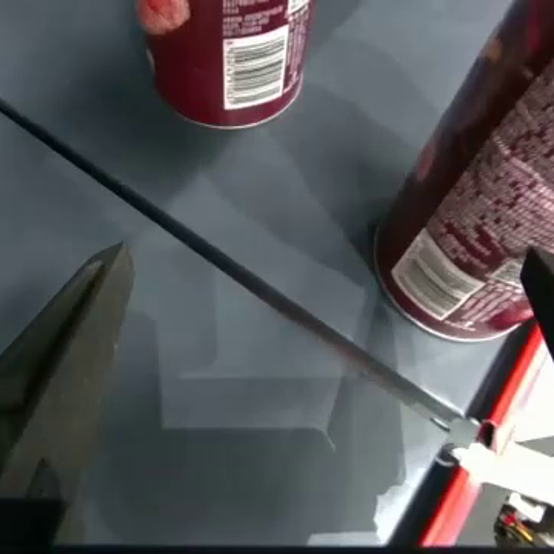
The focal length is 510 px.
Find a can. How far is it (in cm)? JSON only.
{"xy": [226, 45], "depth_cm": 17.4}
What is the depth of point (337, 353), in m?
0.184
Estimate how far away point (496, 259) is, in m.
0.139
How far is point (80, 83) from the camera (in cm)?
22.0
